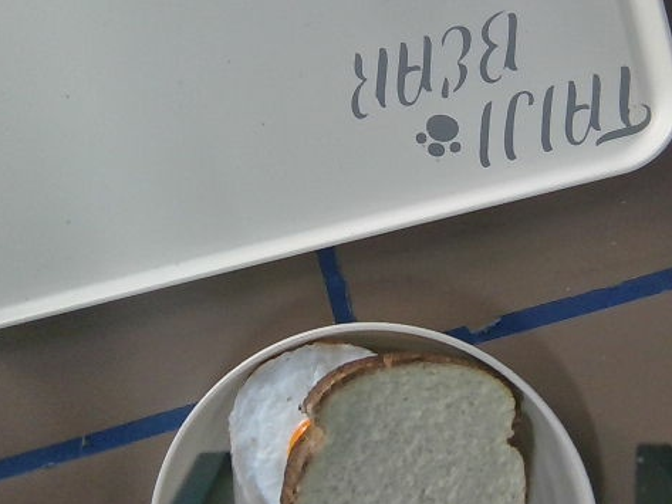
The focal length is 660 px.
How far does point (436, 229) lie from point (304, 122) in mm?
80

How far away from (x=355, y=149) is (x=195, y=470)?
196 mm

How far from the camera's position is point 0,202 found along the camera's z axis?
33.0cm

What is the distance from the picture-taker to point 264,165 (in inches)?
12.34

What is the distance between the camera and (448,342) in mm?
281

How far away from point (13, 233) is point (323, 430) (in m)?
0.182

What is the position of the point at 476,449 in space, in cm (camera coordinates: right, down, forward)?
(5.9, 8.3, 27.8)

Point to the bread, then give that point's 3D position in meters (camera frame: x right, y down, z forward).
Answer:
(414,467), at (0.033, 0.089, 0.275)

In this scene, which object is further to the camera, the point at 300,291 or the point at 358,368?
the point at 300,291

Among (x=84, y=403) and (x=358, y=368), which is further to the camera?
(x=84, y=403)

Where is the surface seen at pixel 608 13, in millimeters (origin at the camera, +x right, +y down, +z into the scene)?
(125, -110, 289)

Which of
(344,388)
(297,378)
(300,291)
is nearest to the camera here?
(344,388)

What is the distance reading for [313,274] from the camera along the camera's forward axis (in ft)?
1.038

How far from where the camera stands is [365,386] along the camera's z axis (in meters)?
0.269

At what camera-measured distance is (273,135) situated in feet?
1.025

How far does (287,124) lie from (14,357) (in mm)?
176

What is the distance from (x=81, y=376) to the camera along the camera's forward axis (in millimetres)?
332

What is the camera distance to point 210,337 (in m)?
0.323
